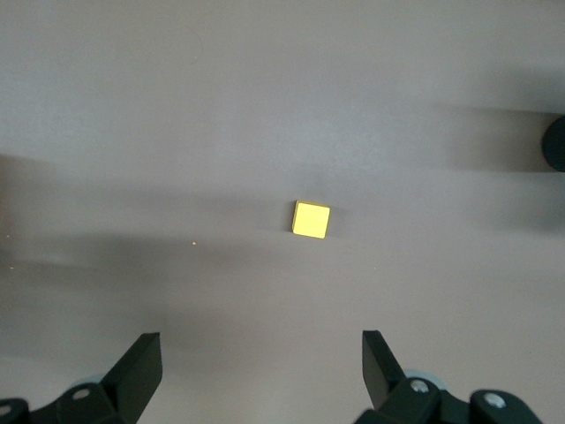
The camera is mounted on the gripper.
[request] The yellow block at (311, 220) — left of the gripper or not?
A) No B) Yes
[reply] A) No
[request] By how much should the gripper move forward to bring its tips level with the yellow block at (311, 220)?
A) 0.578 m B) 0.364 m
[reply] B) 0.364 m
